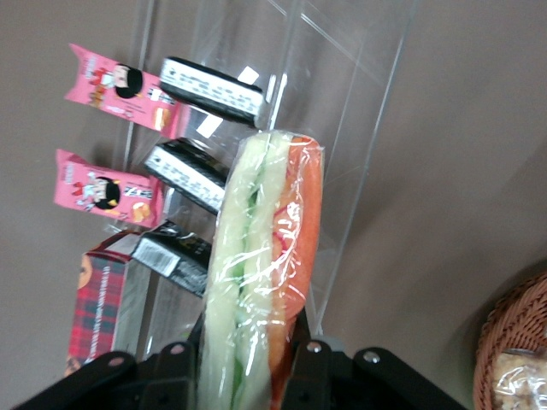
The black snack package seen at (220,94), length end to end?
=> 7.4 centimeters
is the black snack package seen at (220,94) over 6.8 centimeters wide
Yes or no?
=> No
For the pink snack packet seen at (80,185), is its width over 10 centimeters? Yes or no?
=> No
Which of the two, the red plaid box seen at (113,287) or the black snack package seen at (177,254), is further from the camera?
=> The red plaid box
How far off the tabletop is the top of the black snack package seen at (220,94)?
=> 14.4 centimeters
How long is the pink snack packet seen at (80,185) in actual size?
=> 10.7 centimeters
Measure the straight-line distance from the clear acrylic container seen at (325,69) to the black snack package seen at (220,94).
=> 17.4 centimeters
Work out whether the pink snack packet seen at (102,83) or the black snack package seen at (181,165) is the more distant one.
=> The pink snack packet
